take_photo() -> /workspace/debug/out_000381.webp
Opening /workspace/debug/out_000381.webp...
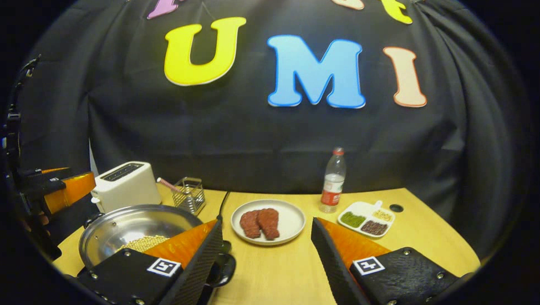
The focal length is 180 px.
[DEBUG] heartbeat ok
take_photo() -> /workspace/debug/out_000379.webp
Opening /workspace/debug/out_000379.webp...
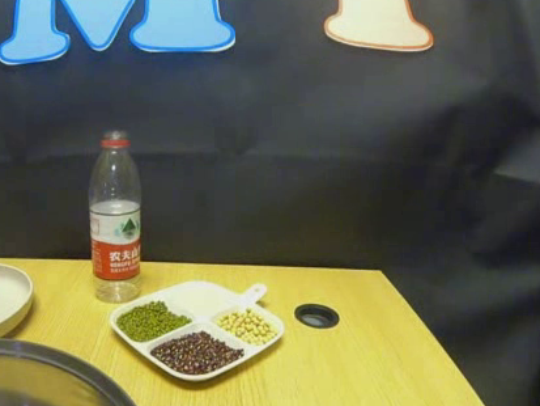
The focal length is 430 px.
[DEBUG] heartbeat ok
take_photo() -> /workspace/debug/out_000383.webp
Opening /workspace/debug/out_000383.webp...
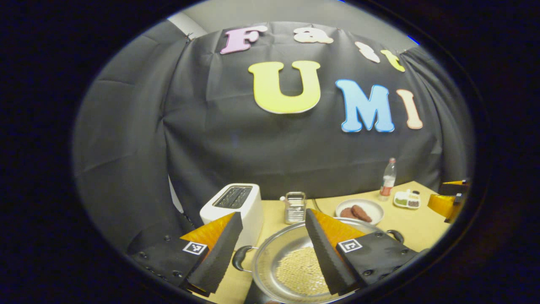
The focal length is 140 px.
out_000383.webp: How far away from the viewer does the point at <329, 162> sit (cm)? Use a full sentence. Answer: The distance between the camera and the point at <329, 162> comes out to 59.4 centimetres.
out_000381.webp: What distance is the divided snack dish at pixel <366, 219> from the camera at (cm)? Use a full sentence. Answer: The distance from the camera to the divided snack dish at pixel <366, 219> is 43.8 centimetres.
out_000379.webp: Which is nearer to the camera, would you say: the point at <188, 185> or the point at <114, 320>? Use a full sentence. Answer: Checking the point at <188, 185> against the point at <114, 320>, the one with less depth is the point at <114, 320>.
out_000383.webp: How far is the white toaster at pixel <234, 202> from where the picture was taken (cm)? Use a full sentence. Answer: The z-distance from the camera to the white toaster at pixel <234, 202> is 36.3 centimetres.
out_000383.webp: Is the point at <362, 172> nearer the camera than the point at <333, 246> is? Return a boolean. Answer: False
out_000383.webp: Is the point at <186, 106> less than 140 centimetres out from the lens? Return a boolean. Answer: True
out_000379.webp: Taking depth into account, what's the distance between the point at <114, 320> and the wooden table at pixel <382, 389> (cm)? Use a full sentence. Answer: The distance of the point at <114, 320> from the wooden table at pixel <382, 389> is about 29.6 centimetres.
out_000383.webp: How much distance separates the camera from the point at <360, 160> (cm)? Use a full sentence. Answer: The distance between the camera and the point at <360, 160> comes out to 56.4 centimetres.
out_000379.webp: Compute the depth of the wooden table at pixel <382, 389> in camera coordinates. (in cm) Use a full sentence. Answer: Looking through the camera, the wooden table at pixel <382, 389> is about 36.2 centimetres away.
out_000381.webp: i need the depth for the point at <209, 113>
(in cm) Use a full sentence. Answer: Measured from the camera, the point at <209, 113> is 57.7 centimetres away.
